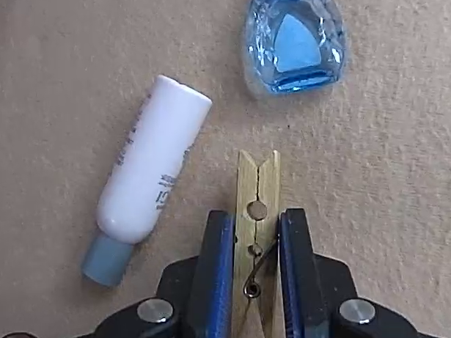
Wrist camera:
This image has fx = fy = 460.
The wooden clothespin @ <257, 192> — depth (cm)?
~12.3 cm

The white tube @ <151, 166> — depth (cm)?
~13.3 cm

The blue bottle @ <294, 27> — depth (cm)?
~14.2 cm

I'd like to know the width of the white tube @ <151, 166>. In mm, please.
~20 mm

